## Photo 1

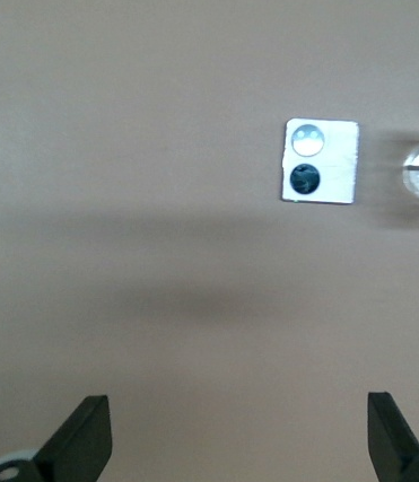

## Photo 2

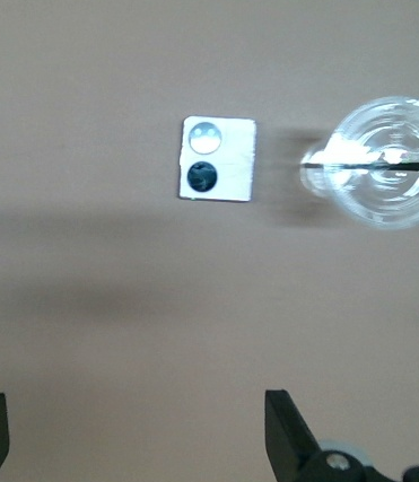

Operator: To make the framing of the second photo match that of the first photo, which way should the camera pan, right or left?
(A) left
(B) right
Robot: (A) left
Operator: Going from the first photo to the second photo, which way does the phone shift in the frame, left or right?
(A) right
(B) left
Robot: (B) left
